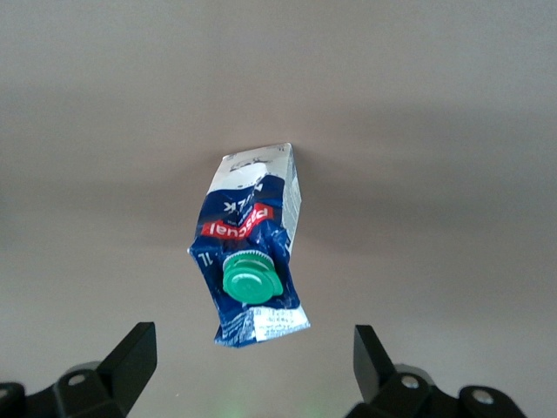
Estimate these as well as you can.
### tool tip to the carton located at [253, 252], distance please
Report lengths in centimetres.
4.7 centimetres

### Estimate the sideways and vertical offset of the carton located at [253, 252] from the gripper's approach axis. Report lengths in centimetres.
0.4 centimetres to the left / 3.1 centimetres up

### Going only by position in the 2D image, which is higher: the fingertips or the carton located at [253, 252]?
the carton located at [253, 252]

